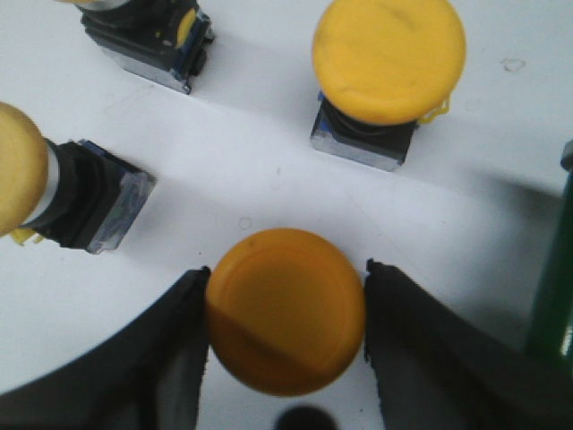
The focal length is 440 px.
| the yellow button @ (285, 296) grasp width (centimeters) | 4 |
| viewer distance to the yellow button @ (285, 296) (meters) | 0.10 |
